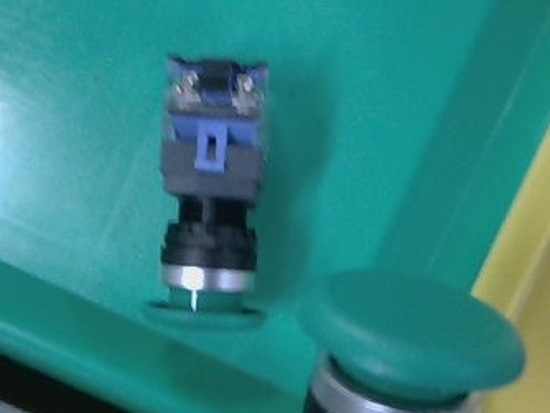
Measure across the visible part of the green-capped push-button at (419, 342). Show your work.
Real span ≈ 4.0 cm
Endpoints: (304, 306), (519, 374)
Span in the image = sqrt((519 - 304)^2 + (374 - 306)^2) = 225 px
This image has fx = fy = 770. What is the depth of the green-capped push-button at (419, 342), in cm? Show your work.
Depth = focal length * real span / span in the image = 770 * 4.0 / 225 = 13.7 cm
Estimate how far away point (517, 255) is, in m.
0.231
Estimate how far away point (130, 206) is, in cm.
25.9
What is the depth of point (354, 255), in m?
0.261
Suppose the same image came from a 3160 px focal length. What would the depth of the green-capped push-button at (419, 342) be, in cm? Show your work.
Depth = focal length * real span / span in the image = 3160 * 4.0 / 225 = 56.2 cm
